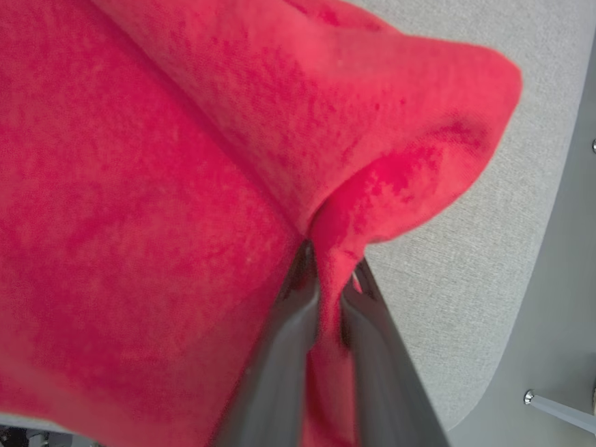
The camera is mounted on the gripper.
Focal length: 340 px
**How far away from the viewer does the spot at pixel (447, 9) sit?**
about 172 mm

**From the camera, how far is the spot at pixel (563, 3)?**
about 205 mm

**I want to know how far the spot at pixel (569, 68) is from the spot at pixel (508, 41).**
about 64 mm

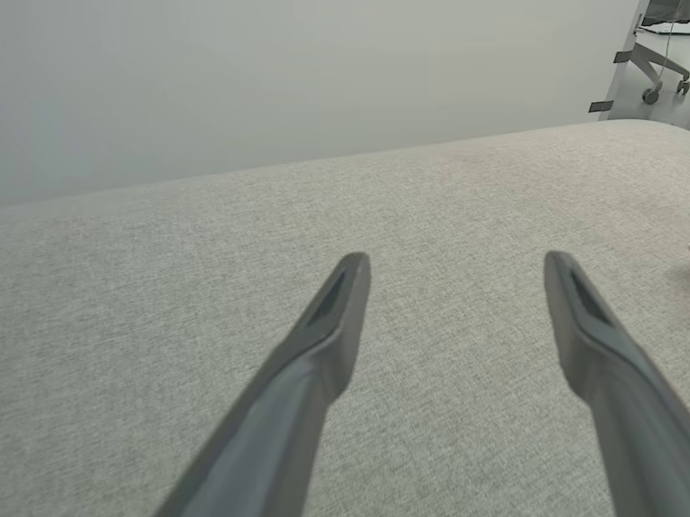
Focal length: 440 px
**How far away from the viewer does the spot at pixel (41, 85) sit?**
about 482 mm

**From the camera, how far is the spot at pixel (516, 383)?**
about 185 mm

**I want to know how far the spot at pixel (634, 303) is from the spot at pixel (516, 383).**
about 97 mm

